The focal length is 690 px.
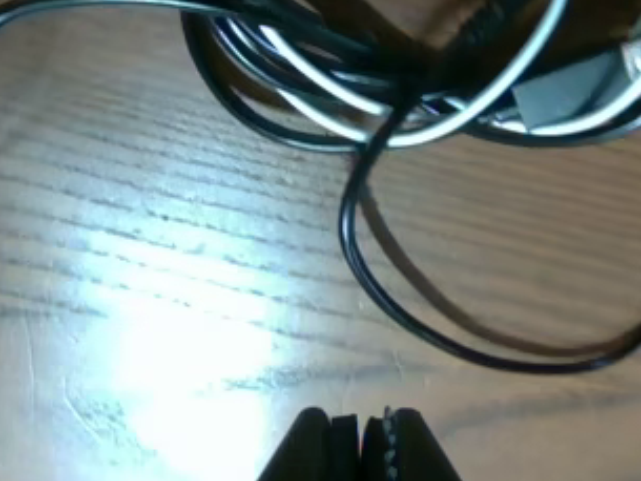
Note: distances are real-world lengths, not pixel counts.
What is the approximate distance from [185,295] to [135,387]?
1.44 inches

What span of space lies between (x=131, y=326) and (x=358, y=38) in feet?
0.356

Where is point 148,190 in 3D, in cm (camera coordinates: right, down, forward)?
(-4.7, -1.4, 19.0)

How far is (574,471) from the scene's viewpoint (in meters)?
0.248

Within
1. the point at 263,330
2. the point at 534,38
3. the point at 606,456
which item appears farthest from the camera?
the point at 606,456

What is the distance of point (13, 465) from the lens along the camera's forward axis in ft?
0.744

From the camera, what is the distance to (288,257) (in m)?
0.202

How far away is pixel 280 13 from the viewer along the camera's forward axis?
156mm

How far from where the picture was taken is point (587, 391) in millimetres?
233

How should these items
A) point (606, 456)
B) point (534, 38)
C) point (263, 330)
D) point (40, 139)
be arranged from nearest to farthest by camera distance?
point (534, 38) → point (40, 139) → point (263, 330) → point (606, 456)

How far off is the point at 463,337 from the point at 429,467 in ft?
0.488

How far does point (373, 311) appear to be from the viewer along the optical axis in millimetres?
213

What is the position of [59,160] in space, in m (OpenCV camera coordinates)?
(-0.069, -0.021, 0.185)

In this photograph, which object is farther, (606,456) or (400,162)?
(606,456)

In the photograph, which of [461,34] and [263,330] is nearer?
[461,34]

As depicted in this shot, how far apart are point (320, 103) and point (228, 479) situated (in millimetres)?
135

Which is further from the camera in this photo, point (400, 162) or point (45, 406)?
point (45, 406)

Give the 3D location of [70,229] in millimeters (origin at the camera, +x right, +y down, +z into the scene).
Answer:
(-69, -3, 194)

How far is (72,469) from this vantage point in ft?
0.752

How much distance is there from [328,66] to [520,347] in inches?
4.53

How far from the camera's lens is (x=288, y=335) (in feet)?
0.700

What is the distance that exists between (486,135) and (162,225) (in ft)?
0.306

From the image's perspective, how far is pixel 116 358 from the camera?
0.213m
